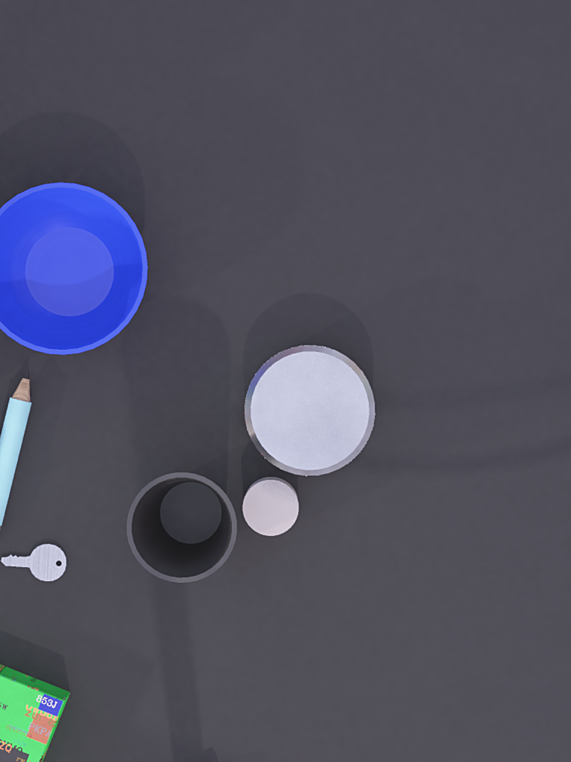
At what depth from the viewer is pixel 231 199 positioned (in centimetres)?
108.8

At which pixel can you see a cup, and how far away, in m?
[181, 527], 1.087 m

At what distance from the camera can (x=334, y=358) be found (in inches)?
41.51

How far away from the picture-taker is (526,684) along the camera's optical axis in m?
1.092

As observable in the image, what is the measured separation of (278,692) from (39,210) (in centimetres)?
35.8

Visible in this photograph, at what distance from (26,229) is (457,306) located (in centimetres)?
29.1

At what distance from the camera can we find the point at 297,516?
1.064 m

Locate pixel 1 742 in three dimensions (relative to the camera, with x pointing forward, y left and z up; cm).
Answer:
(106.5, 18.6, -23.6)

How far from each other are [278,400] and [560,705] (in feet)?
0.923

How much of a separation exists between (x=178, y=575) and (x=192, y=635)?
107 mm

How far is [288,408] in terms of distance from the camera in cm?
105.5

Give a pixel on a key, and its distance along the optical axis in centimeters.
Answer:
(41, 562), 108.8 centimeters

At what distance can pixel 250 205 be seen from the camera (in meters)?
1.088

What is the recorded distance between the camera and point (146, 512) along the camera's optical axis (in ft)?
3.397

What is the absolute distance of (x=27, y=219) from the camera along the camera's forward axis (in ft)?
3.516

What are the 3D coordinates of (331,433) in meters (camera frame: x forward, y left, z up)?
(1.055, -0.030, -0.034)
